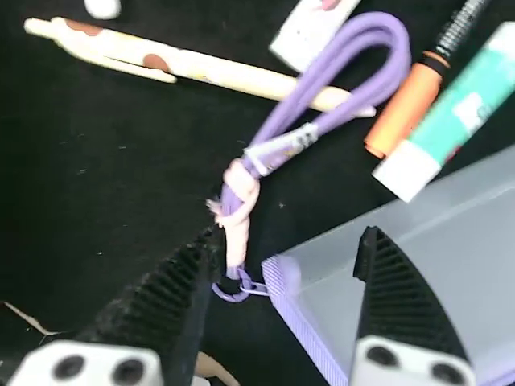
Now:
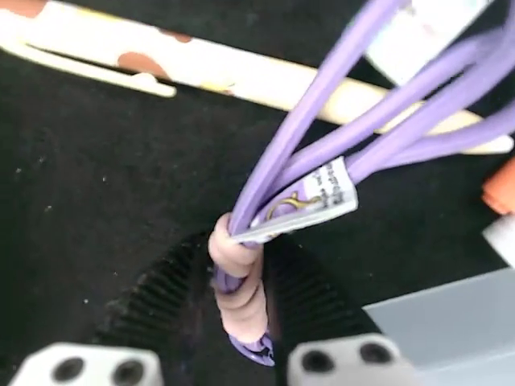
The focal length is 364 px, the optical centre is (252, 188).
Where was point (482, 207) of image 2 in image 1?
[368, 156]
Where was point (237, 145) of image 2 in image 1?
[215, 120]
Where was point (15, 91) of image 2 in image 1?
[71, 86]
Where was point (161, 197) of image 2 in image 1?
[163, 160]
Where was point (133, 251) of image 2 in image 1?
[140, 205]
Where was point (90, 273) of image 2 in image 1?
[105, 227]
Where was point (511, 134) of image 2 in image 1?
[378, 107]
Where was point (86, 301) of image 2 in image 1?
[99, 253]
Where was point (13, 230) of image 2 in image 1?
[50, 192]
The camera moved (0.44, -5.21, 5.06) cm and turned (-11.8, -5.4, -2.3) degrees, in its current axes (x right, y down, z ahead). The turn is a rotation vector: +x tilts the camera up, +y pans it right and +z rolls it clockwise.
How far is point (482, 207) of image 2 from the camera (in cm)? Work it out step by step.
In image 1: (368, 156)
Lens distortion: small
Without the rotation = (368, 156) rotated by (11.8, 5.4, 2.3) degrees = (416, 81)
Shift in y = 81 - 207 = -126 px
Pixels from centre = 81 - 188 = -107 px
Depth = (focal length * move down - pixels from centre * move ahead) / shift = (364 * (-5.21) - (-107) * 5.06) / (-126) = (-1896.44 - (-541.42)) / (-126) = -1355.02 / (-126) = 10.8 cm
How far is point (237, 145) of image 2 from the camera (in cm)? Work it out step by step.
In image 1: (215, 120)
Lens distortion: small
Without the rotation = (215, 120) rotated by (11.8, 5.4, 2.3) degrees = (253, 38)
Shift in y = 38 - 145 = -107 px
Pixels from centre = 38 - 188 = -150 px
Depth = (focal length * move down - pixels from centre * move ahead) / shift = (364 * (-5.21) - (-150) * 5.06) / (-107) = (-1896.44 - (-759)) / (-107) = -1137.44 / (-107) = 10.6 cm
